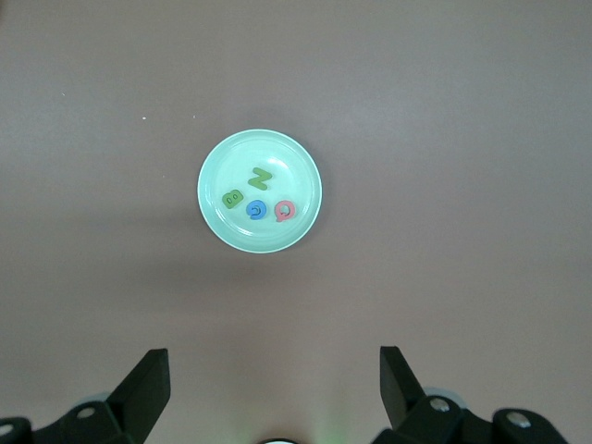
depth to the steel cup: Can't see any steel cup.
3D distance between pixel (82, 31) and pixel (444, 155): 60.5 centimeters.
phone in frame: False.
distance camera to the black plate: Not in view.
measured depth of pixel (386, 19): 54.6 centimeters.
